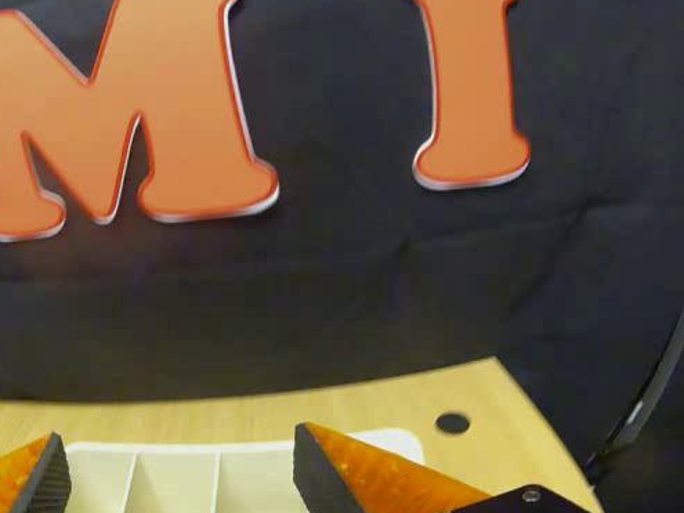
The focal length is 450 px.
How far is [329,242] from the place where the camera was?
1.789 ft

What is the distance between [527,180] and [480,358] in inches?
14.67

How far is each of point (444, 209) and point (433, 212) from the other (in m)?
0.02

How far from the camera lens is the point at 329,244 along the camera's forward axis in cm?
54.7

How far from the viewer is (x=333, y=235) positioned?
0.54 m

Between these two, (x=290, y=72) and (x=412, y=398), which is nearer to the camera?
(x=290, y=72)

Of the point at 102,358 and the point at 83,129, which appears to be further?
the point at 102,358

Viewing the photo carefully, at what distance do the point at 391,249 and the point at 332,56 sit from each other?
268 millimetres

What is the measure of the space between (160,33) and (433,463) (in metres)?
0.68

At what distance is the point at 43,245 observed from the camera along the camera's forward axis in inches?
18.47

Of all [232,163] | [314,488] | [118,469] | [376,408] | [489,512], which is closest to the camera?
[489,512]

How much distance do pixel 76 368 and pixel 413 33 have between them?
70.0 cm

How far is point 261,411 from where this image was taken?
2.194ft

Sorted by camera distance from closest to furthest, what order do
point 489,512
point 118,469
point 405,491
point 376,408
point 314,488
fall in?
point 489,512, point 405,491, point 314,488, point 118,469, point 376,408

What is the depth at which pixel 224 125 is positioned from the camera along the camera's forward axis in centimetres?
44.3

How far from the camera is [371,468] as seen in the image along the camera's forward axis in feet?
0.40

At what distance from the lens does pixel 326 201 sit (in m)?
0.51

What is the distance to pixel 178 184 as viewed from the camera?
1.523 feet

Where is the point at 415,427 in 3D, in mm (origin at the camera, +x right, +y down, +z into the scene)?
(130, 281, 632)

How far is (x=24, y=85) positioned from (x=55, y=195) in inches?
6.26

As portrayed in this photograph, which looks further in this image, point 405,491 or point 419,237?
point 419,237

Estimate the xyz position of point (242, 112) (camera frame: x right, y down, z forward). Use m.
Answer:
(-0.095, -0.170, 0.442)

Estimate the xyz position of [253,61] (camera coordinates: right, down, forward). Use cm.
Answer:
(-7.6, -22.7, 42.1)
